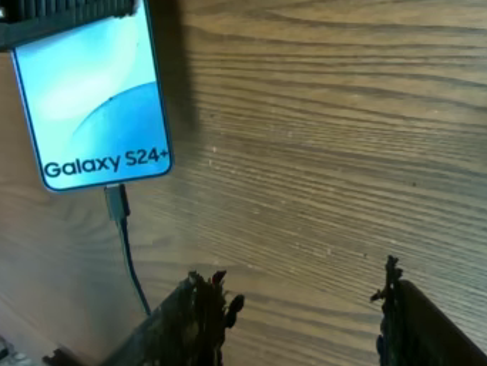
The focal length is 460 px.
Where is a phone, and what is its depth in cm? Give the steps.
Pixel: (88, 83)
Endpoints: (12, 52), (149, 27)
Apparent span = √((149 - 12)² + (52 - 27)²) = 139 px
Physical span ≈ 7.3 cm
Depth = focal length × physical span / apparent span = 460 × 7.3 / 139 = 24.2 cm
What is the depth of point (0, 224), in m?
0.555
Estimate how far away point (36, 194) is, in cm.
47.5
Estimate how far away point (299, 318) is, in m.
0.289
